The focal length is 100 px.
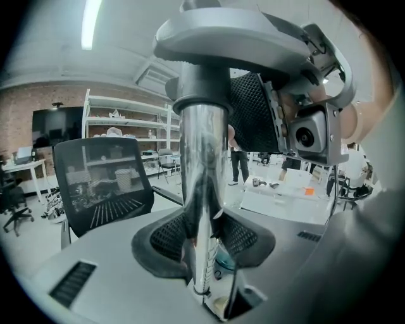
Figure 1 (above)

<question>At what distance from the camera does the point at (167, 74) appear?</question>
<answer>about 2.14 meters</answer>
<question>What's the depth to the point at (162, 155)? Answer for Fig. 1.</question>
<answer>about 2.44 meters</answer>
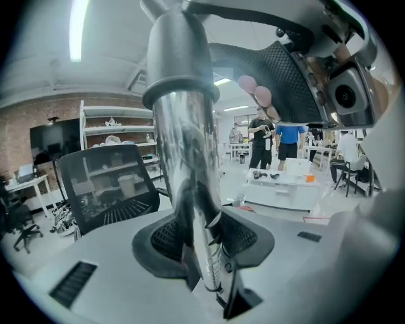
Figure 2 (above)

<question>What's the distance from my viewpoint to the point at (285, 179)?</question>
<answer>about 1.12 meters</answer>
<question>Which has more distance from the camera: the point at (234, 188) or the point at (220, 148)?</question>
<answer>the point at (220, 148)</answer>
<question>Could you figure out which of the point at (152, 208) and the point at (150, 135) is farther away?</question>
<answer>the point at (150, 135)</answer>
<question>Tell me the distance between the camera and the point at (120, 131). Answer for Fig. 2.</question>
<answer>about 2.10 meters</answer>
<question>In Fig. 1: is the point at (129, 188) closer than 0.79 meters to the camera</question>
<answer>yes</answer>
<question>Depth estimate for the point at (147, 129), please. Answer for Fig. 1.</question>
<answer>about 2.79 meters</answer>
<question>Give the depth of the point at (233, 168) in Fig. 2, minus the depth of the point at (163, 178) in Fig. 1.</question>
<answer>0.99 meters</answer>
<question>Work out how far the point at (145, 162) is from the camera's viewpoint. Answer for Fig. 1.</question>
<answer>about 2.76 meters</answer>
